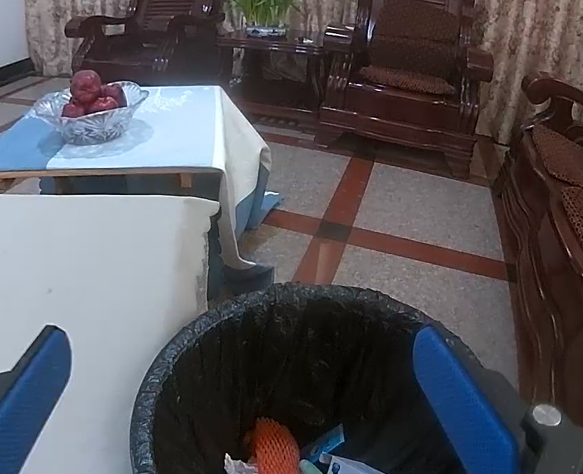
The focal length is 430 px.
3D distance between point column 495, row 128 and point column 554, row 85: 1088 millimeters.
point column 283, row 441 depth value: 512 millimeters.
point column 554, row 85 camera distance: 1473 millimeters.
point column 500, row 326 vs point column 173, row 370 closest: Point column 173, row 370.
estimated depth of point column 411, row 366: 451 millimeters.
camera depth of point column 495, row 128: 2534 millimeters.
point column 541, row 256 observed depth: 1073 millimeters.
